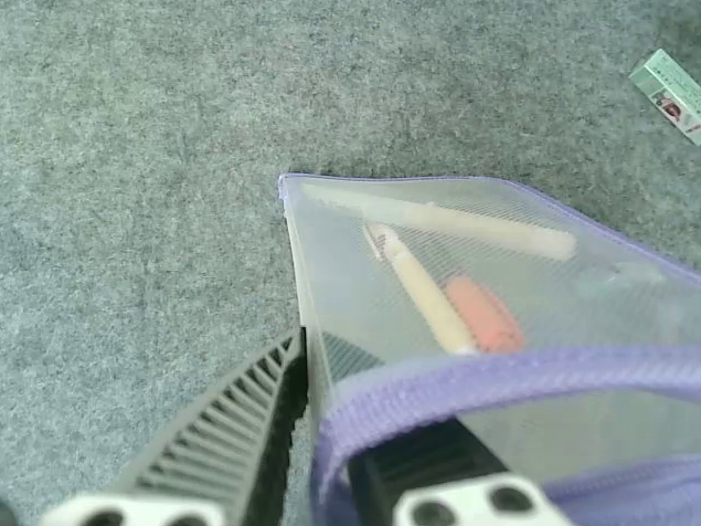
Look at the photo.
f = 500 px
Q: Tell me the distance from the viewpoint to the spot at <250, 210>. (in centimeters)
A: approximately 28.0cm
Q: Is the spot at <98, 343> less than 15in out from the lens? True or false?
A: true
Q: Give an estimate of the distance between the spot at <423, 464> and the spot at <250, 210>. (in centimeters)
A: approximately 21.6cm
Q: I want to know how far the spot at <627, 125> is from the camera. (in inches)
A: approximately 11.7in
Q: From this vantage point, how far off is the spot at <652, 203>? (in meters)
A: approximately 0.295m
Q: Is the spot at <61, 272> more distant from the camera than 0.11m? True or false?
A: true
